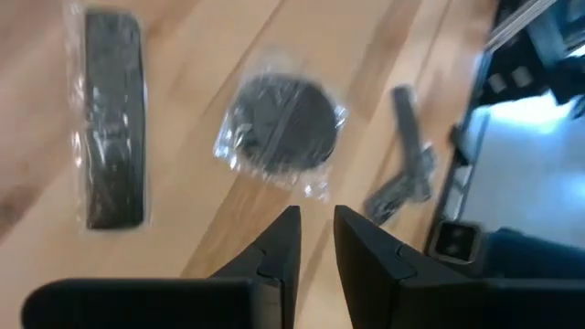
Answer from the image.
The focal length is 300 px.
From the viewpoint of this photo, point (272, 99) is 22.2 cm away.
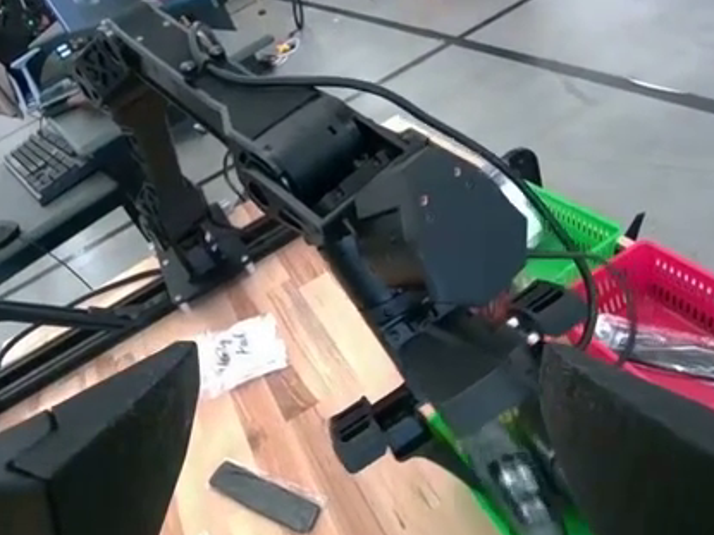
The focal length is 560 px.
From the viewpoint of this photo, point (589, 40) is 274.1 cm away.
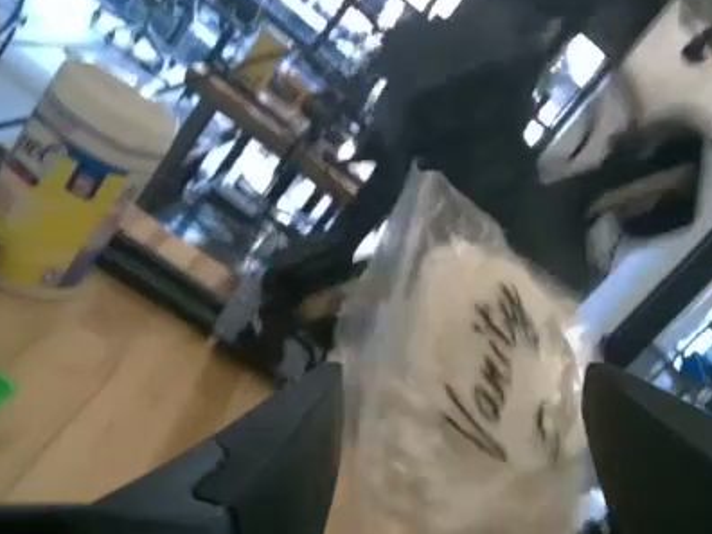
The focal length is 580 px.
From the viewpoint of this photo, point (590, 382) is 9.8 cm away.
